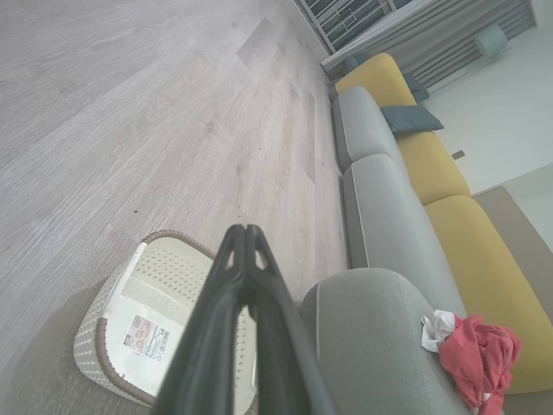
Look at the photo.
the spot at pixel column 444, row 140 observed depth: 3.07 metres
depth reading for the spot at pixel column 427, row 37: 3.59 metres
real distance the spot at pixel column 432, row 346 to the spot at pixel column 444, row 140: 3.01 metres
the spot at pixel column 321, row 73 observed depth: 3.46 metres
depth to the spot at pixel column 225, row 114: 1.09 metres
